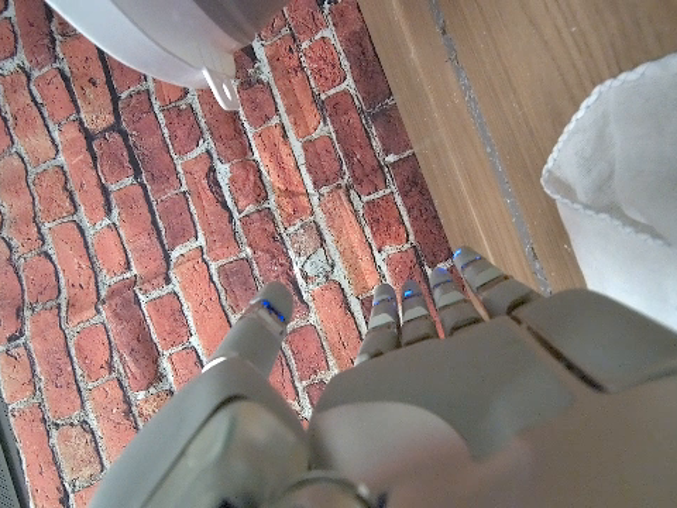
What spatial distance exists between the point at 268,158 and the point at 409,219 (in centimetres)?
27.1

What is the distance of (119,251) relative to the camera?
60.5cm

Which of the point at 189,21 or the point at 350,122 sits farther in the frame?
the point at 350,122

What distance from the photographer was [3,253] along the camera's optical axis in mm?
639

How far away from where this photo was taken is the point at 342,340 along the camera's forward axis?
53.9 centimetres

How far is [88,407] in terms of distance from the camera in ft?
1.880

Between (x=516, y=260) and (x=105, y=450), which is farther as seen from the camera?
(x=105, y=450)

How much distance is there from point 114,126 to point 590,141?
0.732m

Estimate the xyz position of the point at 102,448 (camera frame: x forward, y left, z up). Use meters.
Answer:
(0.562, 0.391, -0.300)

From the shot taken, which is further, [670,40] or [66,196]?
[66,196]

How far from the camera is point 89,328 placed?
59.1 cm

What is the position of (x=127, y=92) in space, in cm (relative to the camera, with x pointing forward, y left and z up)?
(62.8, 38.2, 27.2)

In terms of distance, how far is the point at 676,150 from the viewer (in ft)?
0.345

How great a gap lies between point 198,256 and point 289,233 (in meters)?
0.166

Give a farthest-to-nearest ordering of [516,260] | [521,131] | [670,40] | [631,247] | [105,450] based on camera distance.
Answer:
[105,450]
[516,260]
[521,131]
[631,247]
[670,40]

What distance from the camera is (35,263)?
0.628 m

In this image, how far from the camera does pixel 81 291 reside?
23.87 inches

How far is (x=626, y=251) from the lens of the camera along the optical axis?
0.129 meters

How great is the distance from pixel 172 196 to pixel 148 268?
0.408ft

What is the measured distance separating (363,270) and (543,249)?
1.091ft

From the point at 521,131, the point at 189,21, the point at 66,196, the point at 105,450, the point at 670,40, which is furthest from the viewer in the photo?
the point at 66,196

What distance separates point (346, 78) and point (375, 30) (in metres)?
0.087

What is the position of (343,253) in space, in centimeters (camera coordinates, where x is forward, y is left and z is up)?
(54.4, -1.2, 0.1)
